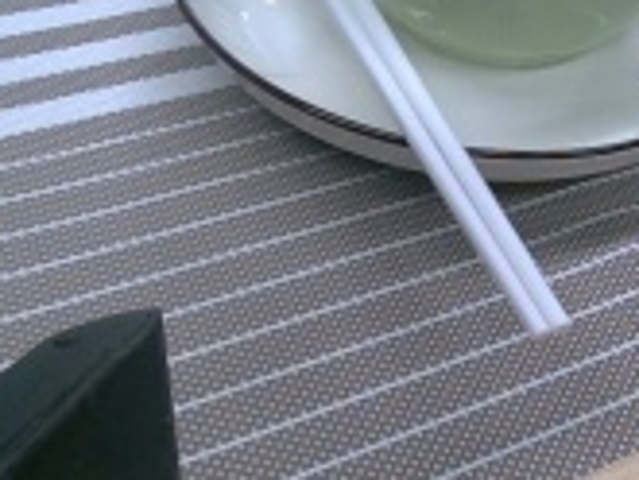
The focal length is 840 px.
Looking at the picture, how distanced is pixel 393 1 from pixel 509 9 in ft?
0.113

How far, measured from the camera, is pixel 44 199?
9.13 inches

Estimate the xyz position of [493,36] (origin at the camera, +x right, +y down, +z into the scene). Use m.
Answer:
(0.048, -0.056, 0.231)

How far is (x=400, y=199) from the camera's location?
22.9 centimetres

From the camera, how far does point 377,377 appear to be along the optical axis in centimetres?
19.2

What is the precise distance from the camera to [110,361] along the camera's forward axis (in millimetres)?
84

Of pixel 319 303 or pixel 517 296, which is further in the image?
pixel 319 303

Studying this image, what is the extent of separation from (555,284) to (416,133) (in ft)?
0.179

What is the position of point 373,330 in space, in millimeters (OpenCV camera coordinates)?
(13, 22, 201)

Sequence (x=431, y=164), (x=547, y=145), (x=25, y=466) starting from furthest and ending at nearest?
(x=547, y=145)
(x=431, y=164)
(x=25, y=466)

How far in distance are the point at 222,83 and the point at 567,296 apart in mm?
122

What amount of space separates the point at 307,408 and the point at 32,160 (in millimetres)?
107

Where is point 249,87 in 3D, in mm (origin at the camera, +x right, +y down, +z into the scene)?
(-16, -38, 217)

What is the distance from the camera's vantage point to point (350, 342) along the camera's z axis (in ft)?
0.652

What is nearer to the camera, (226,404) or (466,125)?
(226,404)

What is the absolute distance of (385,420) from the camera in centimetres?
18.5

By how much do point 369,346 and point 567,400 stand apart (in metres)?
0.048

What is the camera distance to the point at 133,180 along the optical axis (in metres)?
0.236

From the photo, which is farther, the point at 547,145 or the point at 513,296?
the point at 547,145

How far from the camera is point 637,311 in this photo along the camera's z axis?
0.202 metres

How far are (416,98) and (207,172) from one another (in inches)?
2.61

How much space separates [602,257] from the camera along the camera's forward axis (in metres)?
0.213

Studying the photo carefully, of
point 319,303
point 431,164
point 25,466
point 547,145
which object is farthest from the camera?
point 547,145
